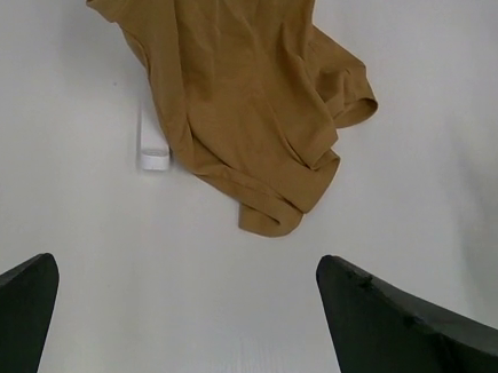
(1) You're trying to reach the tan cloth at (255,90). Move left or right?
Solution: right
(2) Along the approach direction, how far is the tan cloth past the fingertips?
Solution: 33.6 cm
